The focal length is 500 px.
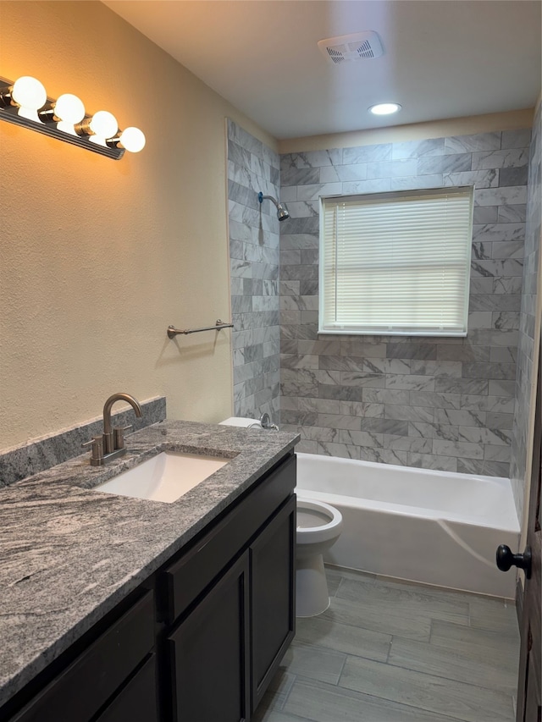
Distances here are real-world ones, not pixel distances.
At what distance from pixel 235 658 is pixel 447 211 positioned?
9.02ft

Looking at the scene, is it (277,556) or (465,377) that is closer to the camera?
(277,556)

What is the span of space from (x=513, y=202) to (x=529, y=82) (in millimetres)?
661

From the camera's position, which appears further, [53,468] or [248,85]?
[248,85]

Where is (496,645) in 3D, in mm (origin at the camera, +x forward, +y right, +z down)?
(2150, 970, 1223)

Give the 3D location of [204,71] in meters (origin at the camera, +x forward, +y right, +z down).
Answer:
(2.33, -0.31, -1.35)

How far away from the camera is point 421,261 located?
3.25 metres

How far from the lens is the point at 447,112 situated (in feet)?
9.50

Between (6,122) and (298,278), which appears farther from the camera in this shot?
(298,278)

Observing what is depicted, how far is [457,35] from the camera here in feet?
6.63

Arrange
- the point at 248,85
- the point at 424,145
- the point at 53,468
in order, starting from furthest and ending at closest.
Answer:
the point at 424,145
the point at 248,85
the point at 53,468

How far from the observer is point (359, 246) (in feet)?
11.1

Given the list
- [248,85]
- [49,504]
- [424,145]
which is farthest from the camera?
[424,145]

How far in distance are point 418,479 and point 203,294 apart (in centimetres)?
185

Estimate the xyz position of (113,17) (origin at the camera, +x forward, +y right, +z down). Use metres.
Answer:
(1.83, -0.58, -1.26)

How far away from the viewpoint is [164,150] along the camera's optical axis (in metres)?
2.18

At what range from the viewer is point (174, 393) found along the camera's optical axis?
2.34 metres

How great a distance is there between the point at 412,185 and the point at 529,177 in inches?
25.9

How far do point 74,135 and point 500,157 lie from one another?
7.99 ft

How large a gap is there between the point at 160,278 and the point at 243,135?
4.00 feet

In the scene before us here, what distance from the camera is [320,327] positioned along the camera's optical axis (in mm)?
3521

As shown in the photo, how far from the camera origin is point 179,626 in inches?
46.1

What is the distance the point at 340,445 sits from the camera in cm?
355
